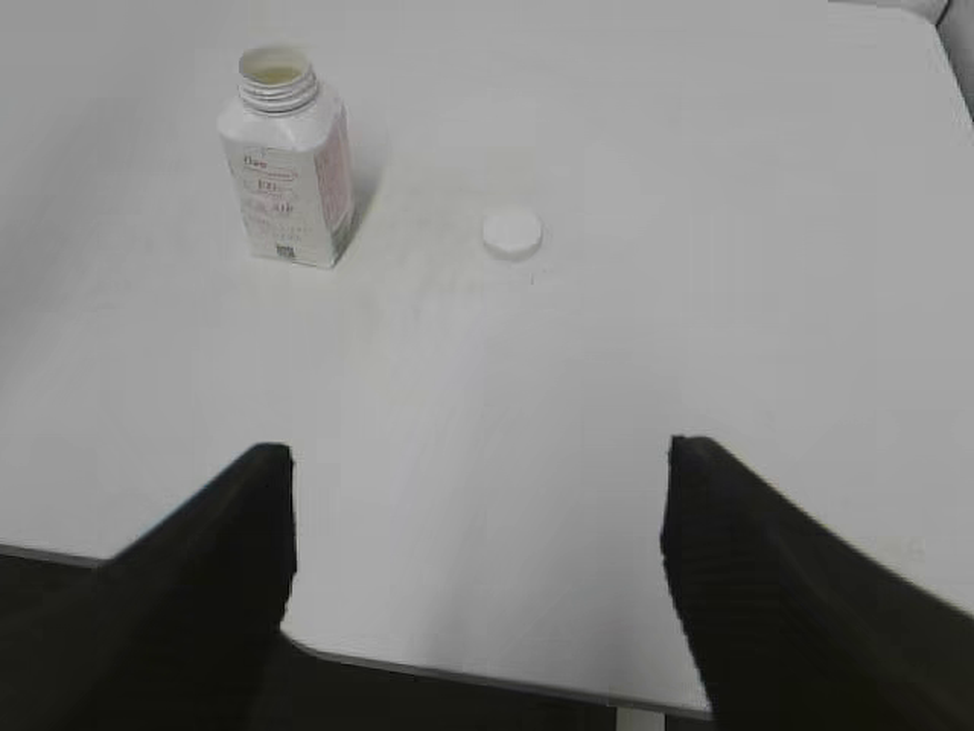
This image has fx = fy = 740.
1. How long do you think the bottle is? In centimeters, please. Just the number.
12.2
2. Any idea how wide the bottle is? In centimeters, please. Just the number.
6.3
